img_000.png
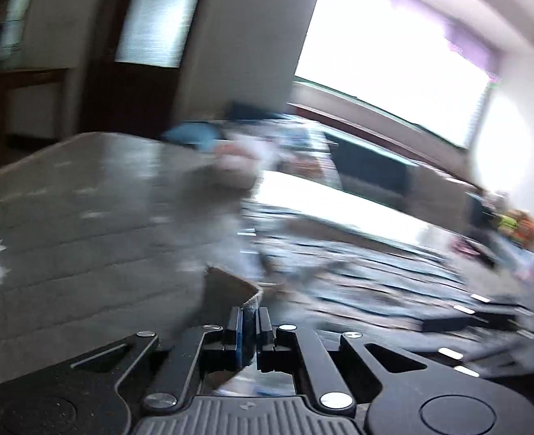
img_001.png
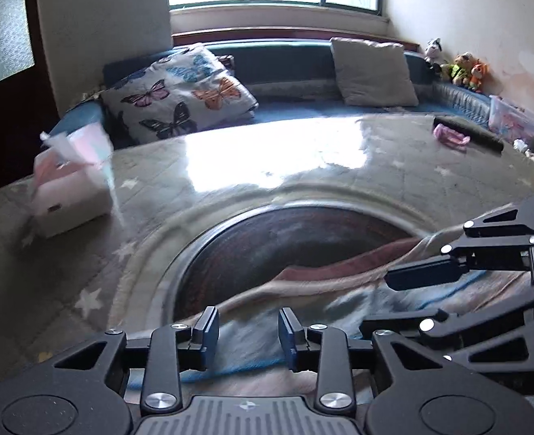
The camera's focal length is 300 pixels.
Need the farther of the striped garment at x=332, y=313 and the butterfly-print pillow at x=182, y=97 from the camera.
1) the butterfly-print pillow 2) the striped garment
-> 1)
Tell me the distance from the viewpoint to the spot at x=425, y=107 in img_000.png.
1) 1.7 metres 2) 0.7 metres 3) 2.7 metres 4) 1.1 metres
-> 3)
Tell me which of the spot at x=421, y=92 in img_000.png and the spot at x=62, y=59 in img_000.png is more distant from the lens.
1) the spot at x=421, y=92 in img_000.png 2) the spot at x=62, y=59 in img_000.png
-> 1)
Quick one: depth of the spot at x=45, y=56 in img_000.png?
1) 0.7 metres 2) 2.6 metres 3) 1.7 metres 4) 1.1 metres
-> 3)
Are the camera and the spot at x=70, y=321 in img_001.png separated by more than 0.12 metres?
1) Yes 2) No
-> 1)
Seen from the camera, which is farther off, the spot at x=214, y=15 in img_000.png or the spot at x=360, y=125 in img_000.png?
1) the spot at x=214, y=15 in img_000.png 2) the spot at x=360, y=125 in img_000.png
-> 2)
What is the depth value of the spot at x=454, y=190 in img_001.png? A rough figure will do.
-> 0.3 metres
